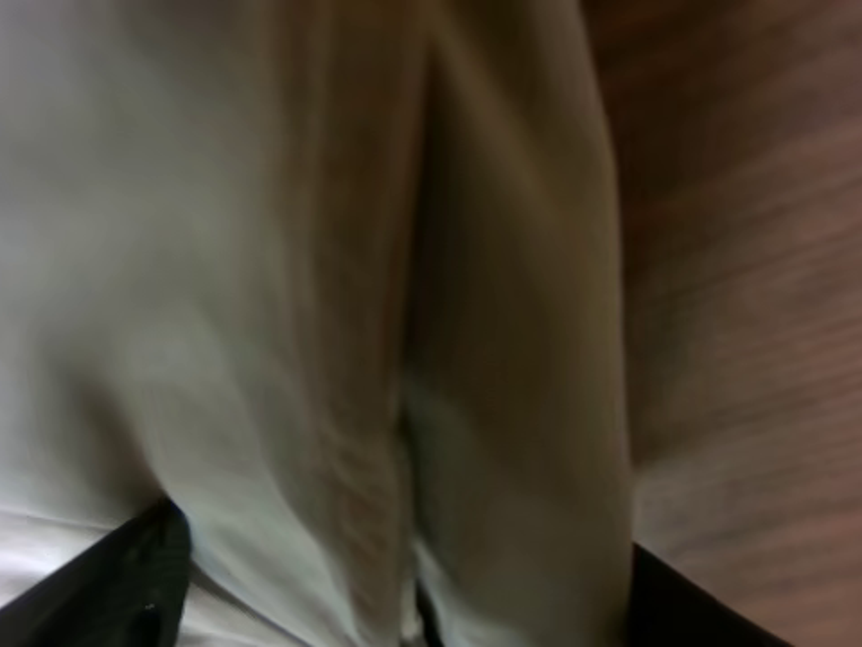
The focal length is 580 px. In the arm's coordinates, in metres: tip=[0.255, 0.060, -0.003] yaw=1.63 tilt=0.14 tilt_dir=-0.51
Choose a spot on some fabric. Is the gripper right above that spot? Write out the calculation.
Fabric: at (211, 261)
Where the gripper would land: (365, 535)
Error right in the image ≈ -0.020 m
Error up in the image ≈ 0.047 m
Image right, in the arm's axes = (cos(yaw), sin(yaw)) = (cos(1.63), sin(1.63)) = (-0.059, 0.998)
Image up, in the arm's axes = (-sin(yaw), cos(yaw)) = (-0.998, -0.059)
Move = error right × image right + error up × image up = -0.020 × (-0.059, 0.998) + 0.047 × (-0.998, -0.059) = (-0.046, -0.023) m
New position = tip + move = (0.255, 0.060) + (-0.046, -0.023) = (0.209, 0.037) m
Length of the move = √((-0.046)² + (-0.023)²) = 0.051 m
Lined up (within 0.02 m)? 0.051 ≥ 0.02, so no
